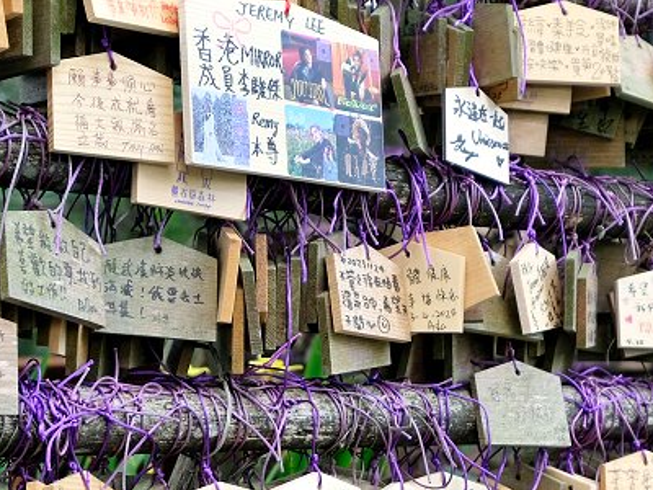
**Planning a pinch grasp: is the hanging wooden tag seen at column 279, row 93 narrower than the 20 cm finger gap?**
yes

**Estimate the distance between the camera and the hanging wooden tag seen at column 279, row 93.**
119 cm

